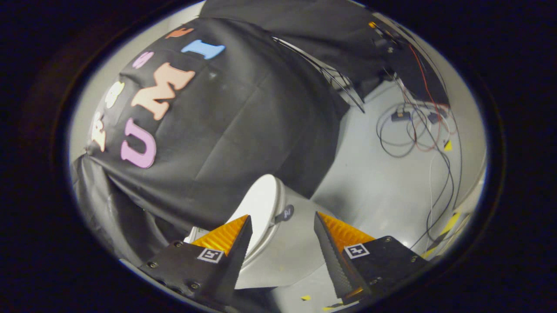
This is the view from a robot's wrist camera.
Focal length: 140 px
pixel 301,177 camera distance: 0.891 meters
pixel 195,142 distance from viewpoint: 0.690 meters
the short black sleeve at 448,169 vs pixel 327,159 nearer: Not in this picture
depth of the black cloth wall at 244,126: 0.739 meters
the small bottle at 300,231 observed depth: Not in frame
